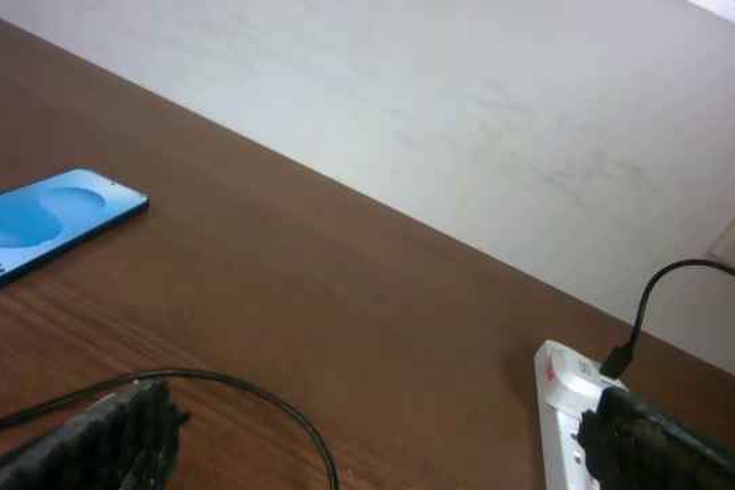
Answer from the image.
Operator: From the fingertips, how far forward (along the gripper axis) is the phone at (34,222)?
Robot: Approximately 23.0 cm.
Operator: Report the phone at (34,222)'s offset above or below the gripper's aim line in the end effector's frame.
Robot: Down by 5.0 cm.
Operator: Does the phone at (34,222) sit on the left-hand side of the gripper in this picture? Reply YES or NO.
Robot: YES.
